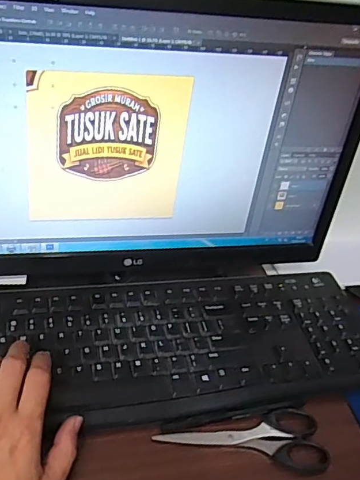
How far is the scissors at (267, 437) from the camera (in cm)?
41.8
